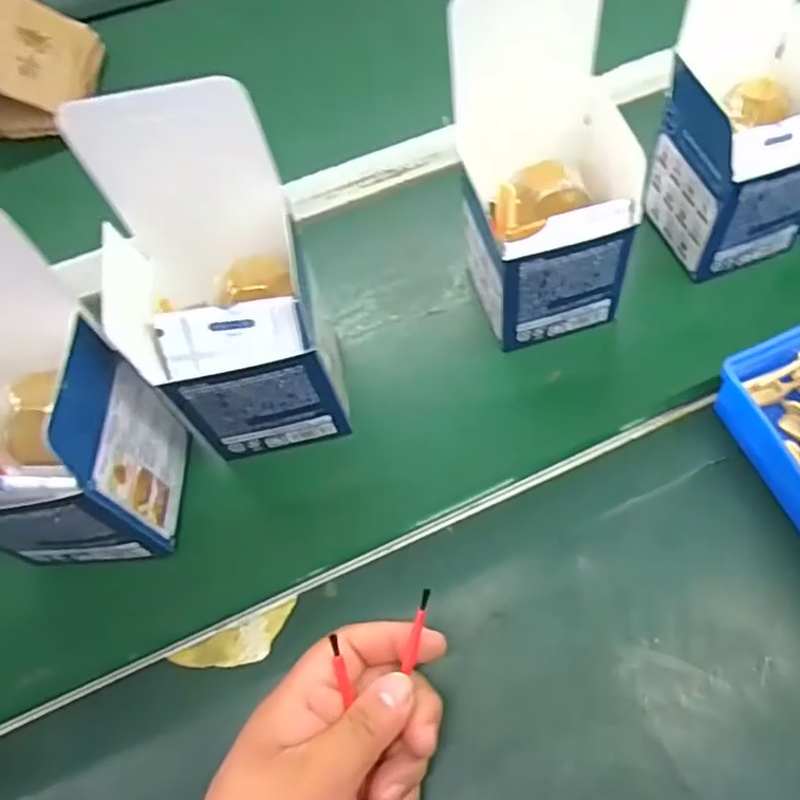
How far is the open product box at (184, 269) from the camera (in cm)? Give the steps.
Edge pixels: (157, 87), (250, 456)
Real size ~ 19.8 cm
Size in pixels = sqrt((250 - 157)**2 + (456 - 87)**2) = 381 px
Focal length ~ 680 px
Distance = focal length * real size / size in pixels = 680 * 19.8 / 381 = 35.3 cm
